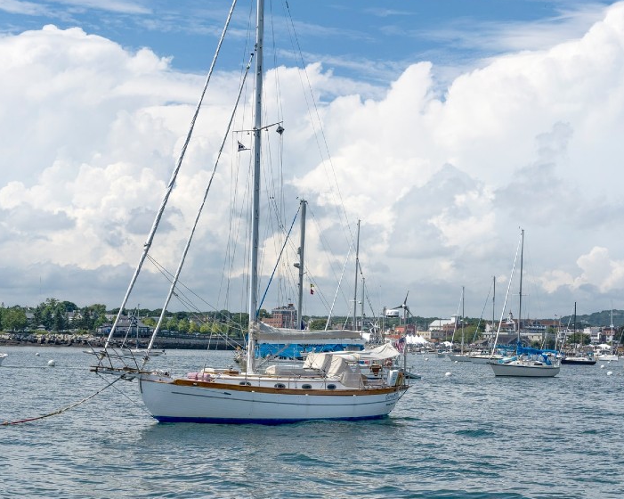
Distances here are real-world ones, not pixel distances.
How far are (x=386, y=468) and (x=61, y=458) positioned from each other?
41.4 feet

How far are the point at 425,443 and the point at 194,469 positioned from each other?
14.6 m

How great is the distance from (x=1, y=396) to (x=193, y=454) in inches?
1366

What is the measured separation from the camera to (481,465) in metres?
32.7

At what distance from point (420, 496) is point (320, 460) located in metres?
7.24

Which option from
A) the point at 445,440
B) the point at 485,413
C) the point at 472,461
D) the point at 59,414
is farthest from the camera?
the point at 485,413

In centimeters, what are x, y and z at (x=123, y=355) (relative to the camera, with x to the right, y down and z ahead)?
(-955, 535, 4045)

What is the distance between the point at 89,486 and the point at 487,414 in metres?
38.4

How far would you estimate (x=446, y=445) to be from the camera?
39204mm

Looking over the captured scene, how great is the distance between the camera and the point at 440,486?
27.5m

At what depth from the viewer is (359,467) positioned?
3074 centimetres

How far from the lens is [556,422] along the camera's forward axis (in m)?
52.9

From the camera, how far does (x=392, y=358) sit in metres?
55.6

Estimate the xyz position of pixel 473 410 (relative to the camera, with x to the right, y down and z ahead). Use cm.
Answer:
(1212, 1217, 6155)

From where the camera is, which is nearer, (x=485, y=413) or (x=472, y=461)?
(x=472, y=461)

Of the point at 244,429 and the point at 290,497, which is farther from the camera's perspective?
the point at 244,429

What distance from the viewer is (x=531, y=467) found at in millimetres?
32807

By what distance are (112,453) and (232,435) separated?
6.82 meters

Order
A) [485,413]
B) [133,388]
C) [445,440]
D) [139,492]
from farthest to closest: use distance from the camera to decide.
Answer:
1. [133,388]
2. [485,413]
3. [445,440]
4. [139,492]

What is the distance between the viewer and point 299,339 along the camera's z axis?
1849 inches

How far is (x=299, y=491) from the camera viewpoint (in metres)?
25.5

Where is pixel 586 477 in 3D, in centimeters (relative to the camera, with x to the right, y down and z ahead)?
(1021, 851, 3053)
